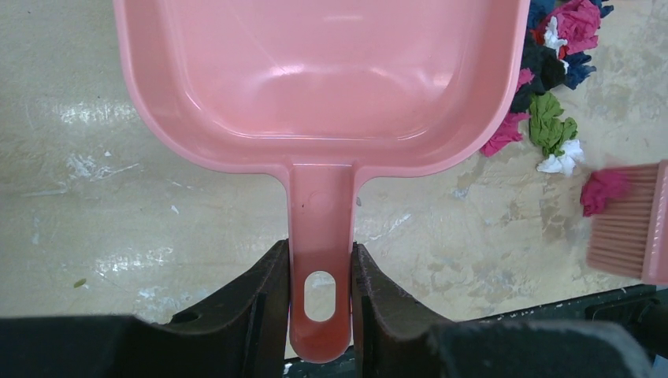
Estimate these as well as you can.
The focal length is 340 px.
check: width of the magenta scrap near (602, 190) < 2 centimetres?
no

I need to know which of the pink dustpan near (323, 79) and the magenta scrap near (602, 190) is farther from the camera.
magenta scrap

